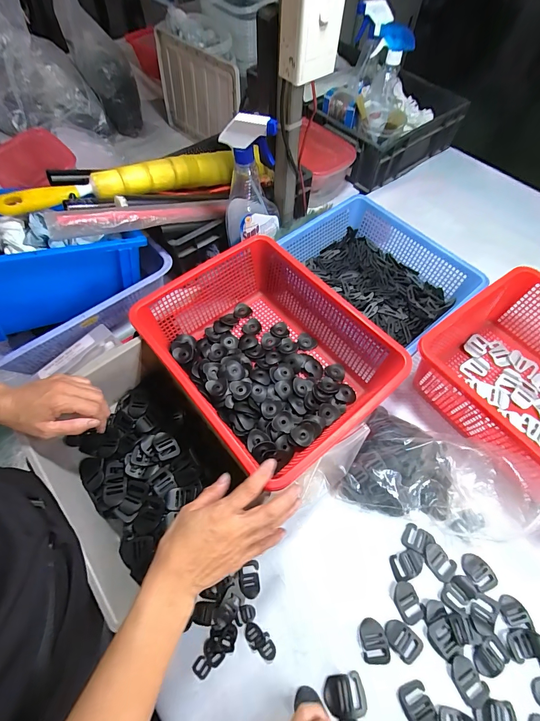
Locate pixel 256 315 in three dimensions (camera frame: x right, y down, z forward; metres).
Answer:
(-0.027, -0.085, 0.617)

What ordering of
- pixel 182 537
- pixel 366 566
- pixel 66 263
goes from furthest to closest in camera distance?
pixel 66 263 → pixel 366 566 → pixel 182 537

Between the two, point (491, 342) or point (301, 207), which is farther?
point (301, 207)

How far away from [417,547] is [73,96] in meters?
1.201

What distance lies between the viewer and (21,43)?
2.340ft

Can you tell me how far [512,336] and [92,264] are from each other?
747 millimetres

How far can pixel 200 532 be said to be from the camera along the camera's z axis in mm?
309

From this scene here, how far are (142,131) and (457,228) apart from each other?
901 mm

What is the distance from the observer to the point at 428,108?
0.878 m

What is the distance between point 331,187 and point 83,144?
1.948 feet

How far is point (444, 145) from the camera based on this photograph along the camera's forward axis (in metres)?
0.944

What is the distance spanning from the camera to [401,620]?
1.314ft

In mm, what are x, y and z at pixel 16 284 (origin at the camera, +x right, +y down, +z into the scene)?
(-372, -111, 475)

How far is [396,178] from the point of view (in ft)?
2.824

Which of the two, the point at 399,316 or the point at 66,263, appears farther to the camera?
the point at 399,316

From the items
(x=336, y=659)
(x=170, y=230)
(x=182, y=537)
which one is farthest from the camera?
(x=170, y=230)

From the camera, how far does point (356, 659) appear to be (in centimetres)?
38.4

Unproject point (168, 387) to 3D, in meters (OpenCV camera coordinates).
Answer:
(-0.165, 0.044, 0.528)

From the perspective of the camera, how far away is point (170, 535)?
1.016 ft

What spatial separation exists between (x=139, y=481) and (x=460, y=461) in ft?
1.457

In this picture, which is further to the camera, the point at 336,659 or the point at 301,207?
the point at 301,207

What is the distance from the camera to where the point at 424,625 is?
0.398 metres

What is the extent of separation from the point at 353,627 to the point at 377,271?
569 mm
